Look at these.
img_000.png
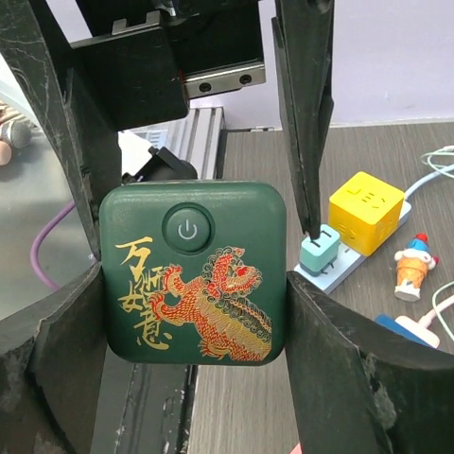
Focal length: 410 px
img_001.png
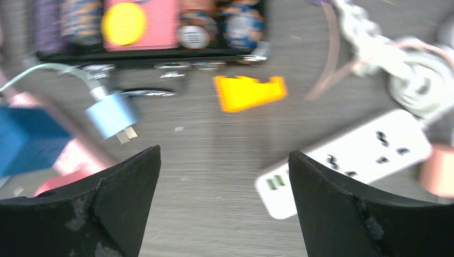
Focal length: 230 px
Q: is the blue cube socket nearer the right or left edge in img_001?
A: left
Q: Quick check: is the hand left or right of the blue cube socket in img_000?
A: left
